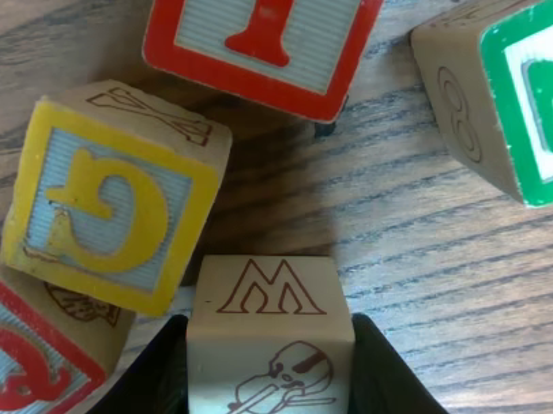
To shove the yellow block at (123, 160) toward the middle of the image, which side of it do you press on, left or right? Left.
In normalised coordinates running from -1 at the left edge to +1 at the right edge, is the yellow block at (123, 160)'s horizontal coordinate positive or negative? Negative.
